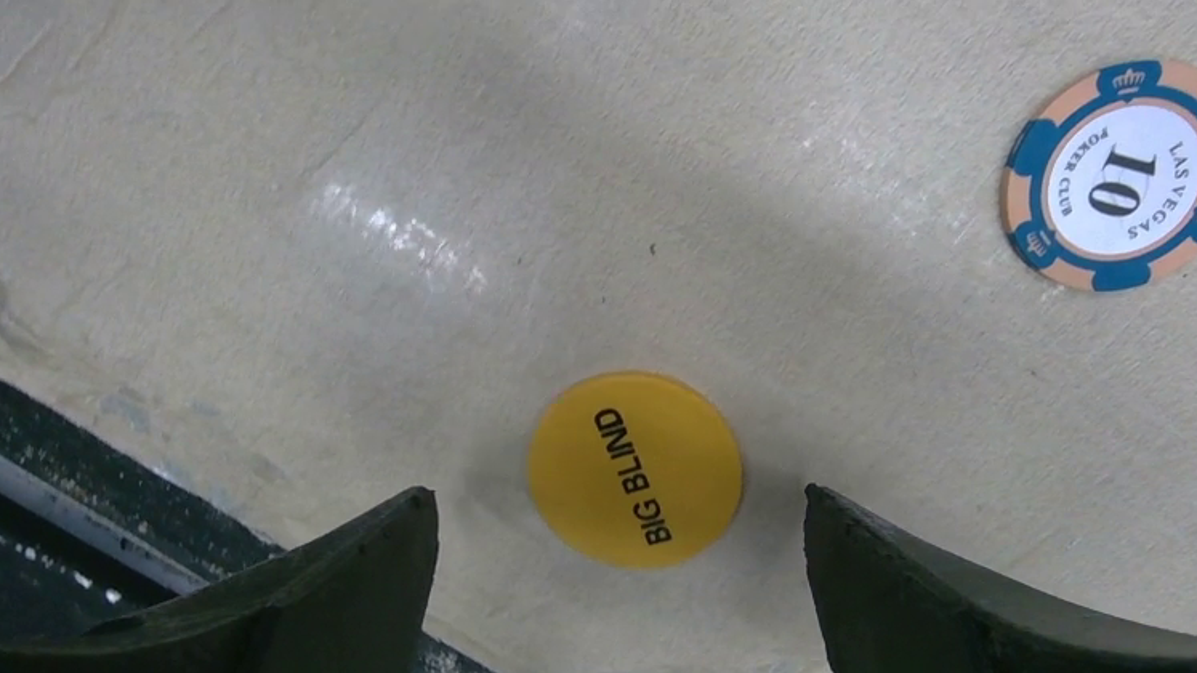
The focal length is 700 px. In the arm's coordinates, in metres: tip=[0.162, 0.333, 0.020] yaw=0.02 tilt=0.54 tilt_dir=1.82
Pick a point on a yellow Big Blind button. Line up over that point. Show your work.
Yellow Big Blind button: pixel (636, 462)
Going straight down, the gripper lands at: (624, 493)
Error right in the picture ~ 0.003 m
Error up in the picture ~ 0.008 m
Picture right, in the arm's axes = (cos(yaw), sin(yaw)) = (cos(0.02), sin(0.02)) = (1.000, 0.020)
Picture up, in the arm's axes = (-sin(yaw), cos(yaw)) = (-0.020, 1.000)
Move = error right * picture right + error up * picture up = 0.003 * (1.000, 0.020) + 0.008 * (-0.020, 1.000) = (0.003, 0.008) m
Target = tip + move = (0.162, 0.333) + (0.003, 0.008) = (0.165, 0.341) m
Length of the move = sqrt(0.003**2 + 0.008**2) = 0.009 m
Lined up to begin with (within 0.02 m)? 0.009 < 0.02, so yes
